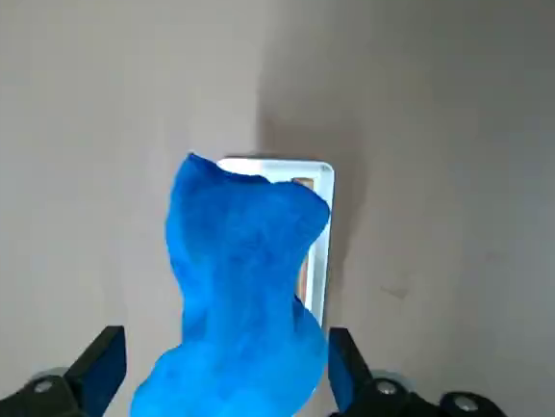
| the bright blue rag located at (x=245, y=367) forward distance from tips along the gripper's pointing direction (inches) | 2.0 |
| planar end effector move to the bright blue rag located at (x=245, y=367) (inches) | right 0.2, down 1.7 |
